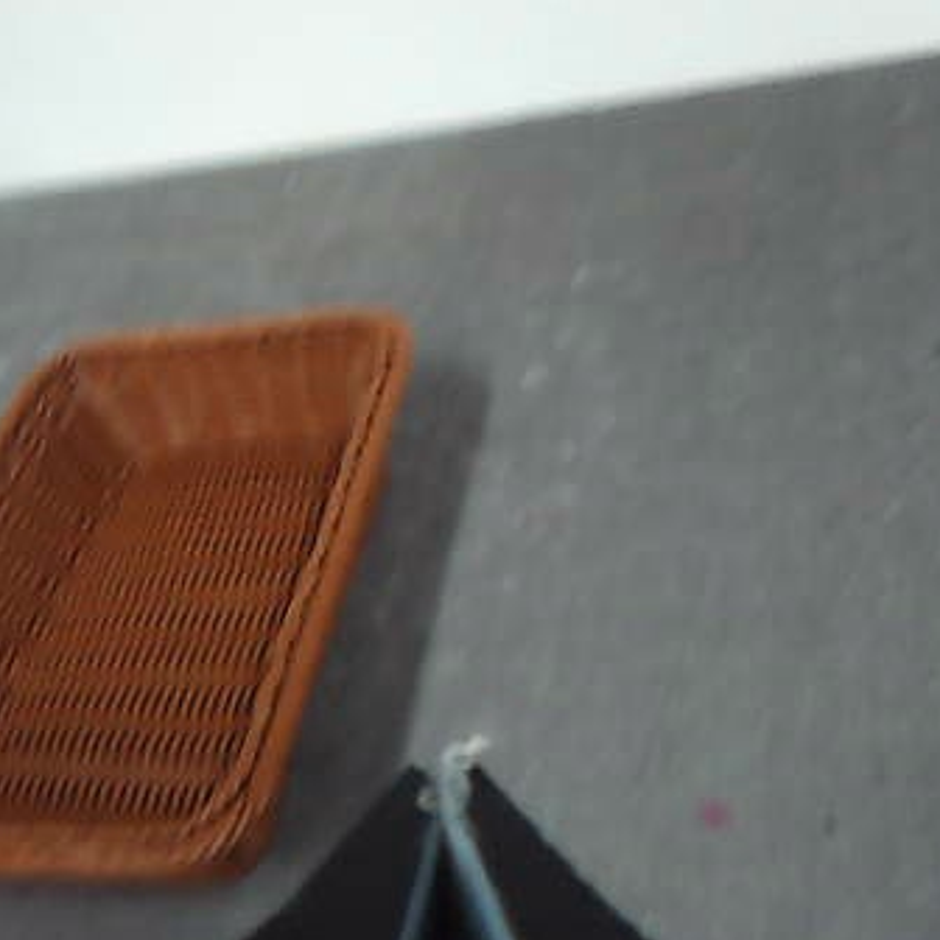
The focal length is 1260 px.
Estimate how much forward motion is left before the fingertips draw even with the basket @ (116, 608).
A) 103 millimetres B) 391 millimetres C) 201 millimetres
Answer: B)
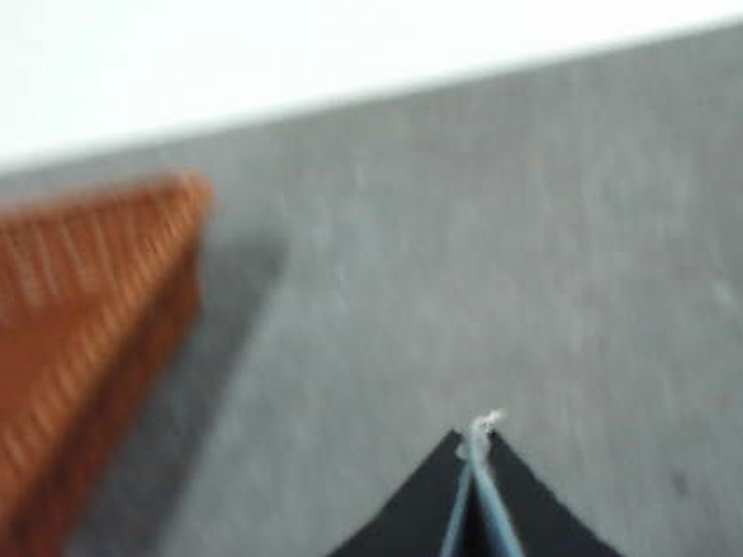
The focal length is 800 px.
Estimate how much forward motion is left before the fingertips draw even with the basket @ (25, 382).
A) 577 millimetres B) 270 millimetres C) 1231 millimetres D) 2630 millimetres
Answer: B)
